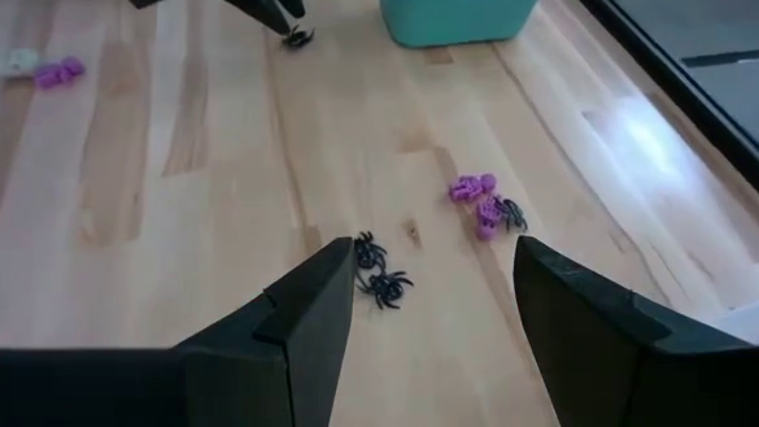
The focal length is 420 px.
in-plane offset from the gripper axis to the black spider at column 297, row 43	108 millimetres to the left, 46 millimetres up
the black spider at column 297, row 43 depth from viewpoint	388 millimetres
